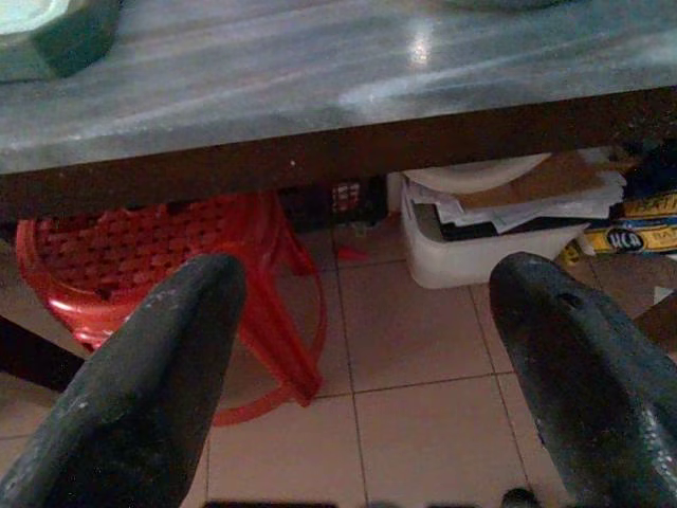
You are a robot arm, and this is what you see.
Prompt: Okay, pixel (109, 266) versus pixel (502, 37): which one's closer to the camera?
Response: pixel (502, 37)

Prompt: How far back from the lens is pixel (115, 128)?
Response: 19.4 centimeters

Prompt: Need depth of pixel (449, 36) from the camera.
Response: 21.3 centimeters

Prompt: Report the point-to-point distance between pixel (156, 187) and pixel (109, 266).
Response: 28.6 centimeters

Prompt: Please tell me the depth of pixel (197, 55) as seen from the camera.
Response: 21.7 centimeters

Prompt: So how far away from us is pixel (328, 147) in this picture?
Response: 21.3 centimeters

